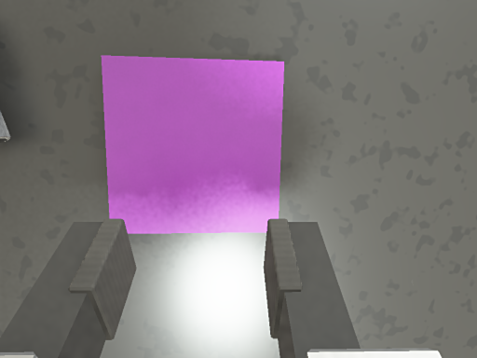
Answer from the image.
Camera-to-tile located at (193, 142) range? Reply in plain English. Depth: 0.122 m.
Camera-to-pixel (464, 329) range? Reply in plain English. Depth: 0.152 m.
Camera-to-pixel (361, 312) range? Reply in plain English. Depth: 0.146 m.
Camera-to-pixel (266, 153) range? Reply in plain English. Depth: 0.125 m.
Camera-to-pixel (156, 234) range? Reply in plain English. Depth: 0.133 m.
